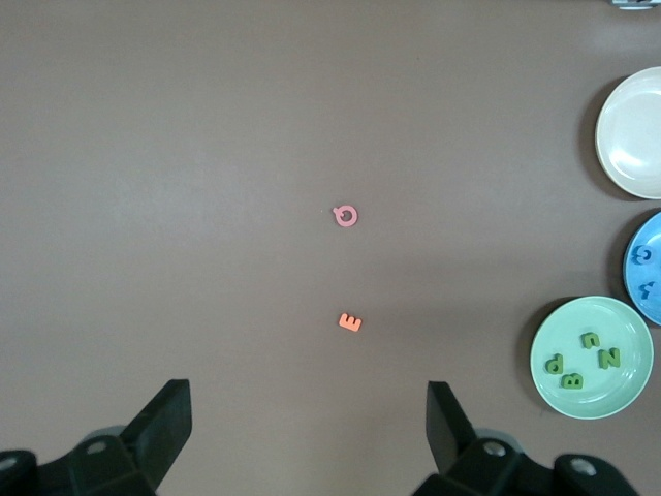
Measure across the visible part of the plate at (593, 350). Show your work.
Real span ≈ 19.9 cm
Opposite edges: (592, 297), (592, 419)
Span in the image = 419 − 297 = 122 px
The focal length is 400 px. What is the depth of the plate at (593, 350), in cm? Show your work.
Depth = focal length × real span / span in the image = 400 × 19.9 / 122 = 65.2 cm
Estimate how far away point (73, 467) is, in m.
0.10
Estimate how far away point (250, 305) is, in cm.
63.0
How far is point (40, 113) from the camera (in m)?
0.60
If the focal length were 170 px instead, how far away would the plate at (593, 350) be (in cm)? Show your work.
Depth = focal length × real span / span in the image = 170 × 19.9 / 122 = 27.7 cm
